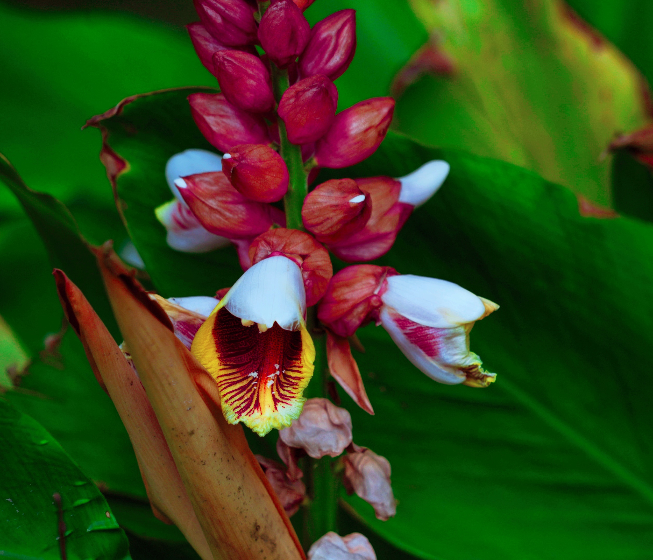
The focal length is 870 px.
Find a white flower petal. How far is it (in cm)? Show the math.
Position in the image: (433, 300)
Edges: (386, 291), (484, 312)
Span in the image = √((484 − 386)² + (312 − 291)²) = 100 px
True span ≈ 3.1 cm
Depth = focal length × true span / span in the image = 870 × 3.1 / 100 = 27.0 cm
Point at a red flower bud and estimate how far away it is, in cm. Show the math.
Position in the image: (222, 206)
Edges: (177, 179), (265, 230)
Span in the image = √((265 − 177)² + (230 − 179)²) = 102 px
True span ≈ 3.2 cm
Depth = focal length × true span / span in the image = 870 × 3.2 / 102 = 27.3 cm
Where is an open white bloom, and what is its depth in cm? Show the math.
Position in the image: (259, 345)
Edges: (254, 431), (265, 258)
Span in the image = √((265 − 254)² + (431 − 258)²) = 173 px
True span ≈ 4.9 cm
Depth = focal length × true span / span in the image = 870 × 4.9 / 173 = 24.6 cm
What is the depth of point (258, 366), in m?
0.25
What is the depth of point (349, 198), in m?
0.26
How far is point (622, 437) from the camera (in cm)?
36.5
